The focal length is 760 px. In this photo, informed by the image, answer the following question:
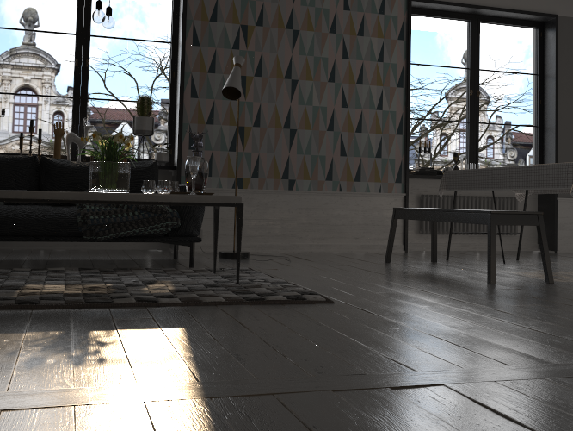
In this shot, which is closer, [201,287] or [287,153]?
[201,287]

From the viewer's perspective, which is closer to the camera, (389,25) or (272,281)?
(272,281)

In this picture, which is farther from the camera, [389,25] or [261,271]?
[389,25]

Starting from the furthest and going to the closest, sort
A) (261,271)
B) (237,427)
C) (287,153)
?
(287,153), (261,271), (237,427)

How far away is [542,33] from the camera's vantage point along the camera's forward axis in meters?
8.39

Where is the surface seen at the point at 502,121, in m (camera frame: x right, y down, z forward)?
(12.43, -5.40, 42.95)

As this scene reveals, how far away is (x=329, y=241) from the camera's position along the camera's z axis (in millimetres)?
7530

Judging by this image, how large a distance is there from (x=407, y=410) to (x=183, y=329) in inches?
49.5

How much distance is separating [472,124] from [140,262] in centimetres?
412

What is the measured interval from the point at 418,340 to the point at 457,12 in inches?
241

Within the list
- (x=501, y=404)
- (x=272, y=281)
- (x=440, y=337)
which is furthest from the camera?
(x=272, y=281)

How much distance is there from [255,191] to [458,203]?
2.28 metres

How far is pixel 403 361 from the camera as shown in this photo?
2.36 meters

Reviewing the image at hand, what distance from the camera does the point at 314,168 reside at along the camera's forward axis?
747cm

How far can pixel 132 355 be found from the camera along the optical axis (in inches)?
94.6

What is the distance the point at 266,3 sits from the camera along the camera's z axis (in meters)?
7.30

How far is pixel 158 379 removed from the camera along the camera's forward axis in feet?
6.86

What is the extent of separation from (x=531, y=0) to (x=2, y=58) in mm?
32191

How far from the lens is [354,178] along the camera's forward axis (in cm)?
759

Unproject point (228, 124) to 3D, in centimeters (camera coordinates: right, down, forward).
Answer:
(-55, -87, 723)

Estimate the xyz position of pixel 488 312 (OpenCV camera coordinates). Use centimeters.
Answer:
(93, 44, 350)

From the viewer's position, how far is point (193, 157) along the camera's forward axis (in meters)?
4.48

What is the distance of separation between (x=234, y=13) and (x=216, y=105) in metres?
0.91
